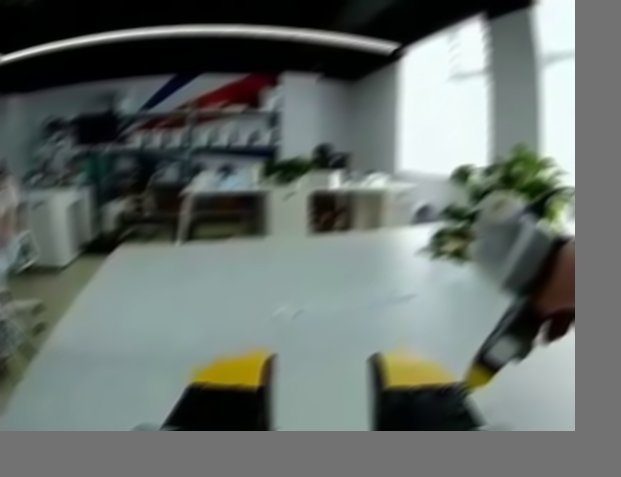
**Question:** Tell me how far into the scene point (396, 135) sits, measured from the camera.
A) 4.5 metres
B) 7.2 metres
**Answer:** A)

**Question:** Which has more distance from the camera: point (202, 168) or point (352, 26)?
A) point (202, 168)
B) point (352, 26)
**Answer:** A)

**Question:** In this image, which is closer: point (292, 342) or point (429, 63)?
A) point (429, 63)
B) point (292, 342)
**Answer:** B)

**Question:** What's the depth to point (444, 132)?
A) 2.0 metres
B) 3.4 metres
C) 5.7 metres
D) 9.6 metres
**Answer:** B)

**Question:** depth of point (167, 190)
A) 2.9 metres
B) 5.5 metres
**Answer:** B)

